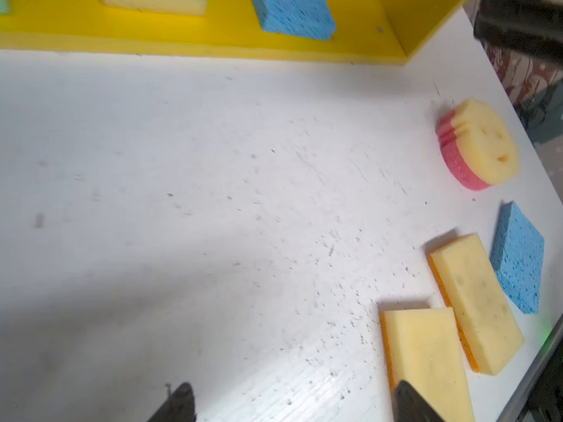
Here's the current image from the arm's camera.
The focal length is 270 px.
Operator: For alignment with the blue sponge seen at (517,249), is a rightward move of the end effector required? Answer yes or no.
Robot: Yes.
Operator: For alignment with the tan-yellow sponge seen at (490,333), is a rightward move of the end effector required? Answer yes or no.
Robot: Yes.
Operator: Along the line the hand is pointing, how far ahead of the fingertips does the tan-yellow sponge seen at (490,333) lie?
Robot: 132 mm.
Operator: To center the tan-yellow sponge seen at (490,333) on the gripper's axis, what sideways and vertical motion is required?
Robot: 189 mm right, 106 mm down.
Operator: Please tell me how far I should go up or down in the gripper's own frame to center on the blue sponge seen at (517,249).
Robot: 78 mm down.
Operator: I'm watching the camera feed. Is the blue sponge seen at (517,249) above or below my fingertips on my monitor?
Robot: Above.
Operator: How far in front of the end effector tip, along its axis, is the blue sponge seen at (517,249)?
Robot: 236 mm.
